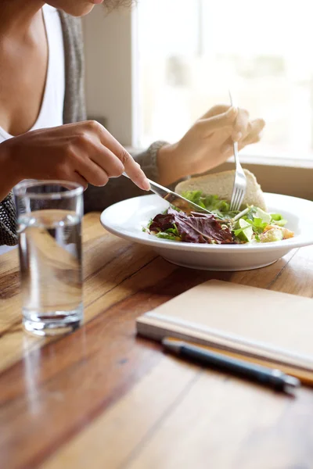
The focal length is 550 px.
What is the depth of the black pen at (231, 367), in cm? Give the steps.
Edges: (162, 340), (297, 386)
Actual size parallel to the image plane ≈ 17.7 cm
Apparent size = √((297 - 162)² + (386 - 340)²) = 143 px
Depth = focal length · actual size / apparent size = 550 · 17.7 / 143 = 68.1 cm
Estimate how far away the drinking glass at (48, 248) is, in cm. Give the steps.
Edges: (48, 181), (57, 333)
Actual size parallel to the image plane ≈ 21.0 cm
Apparent size = √((57 - 48)² + (333 - 181)²) = 152 px
Depth = focal length · actual size / apparent size = 550 · 21.0 / 152 = 76.0 cm
